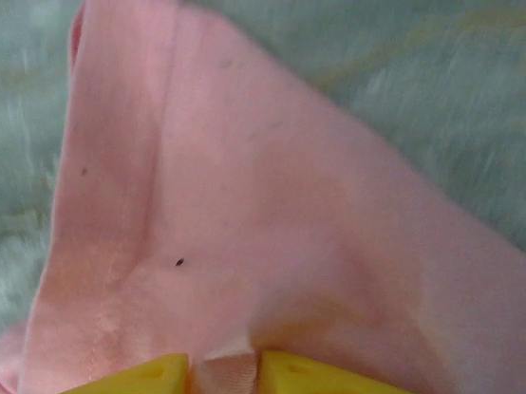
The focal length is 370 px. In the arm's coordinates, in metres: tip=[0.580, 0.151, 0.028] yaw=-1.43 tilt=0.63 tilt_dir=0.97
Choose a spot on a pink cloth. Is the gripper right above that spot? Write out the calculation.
Pink cloth: at (203, 237)
Where the gripper would land: (227, 368)
Offset right in the image ~ -0.007 m
Offset up in the image ~ 0.033 m
Image right, in the arm's axes = (cos(yaw), sin(yaw)) = (cos(-1.43), sin(-1.43)) = (0.140, -0.990)
Image up, in the arm's axes = (-sin(yaw), cos(yaw)) = (0.990, 0.140)
Move = offset right * image right + offset up * image up = -0.007 * (0.140, -0.990) + 0.033 * (0.990, 0.140) = (0.032, 0.012) m
Goal = tip + move = (0.580, 0.151) + (0.032, 0.012) = (0.612, 0.163) m
Distance to move = sqrt(0.032**2 + 0.012**2) = 0.034 m
Lined up (within 0.02 m)? 0.034 >= 0.02, so no
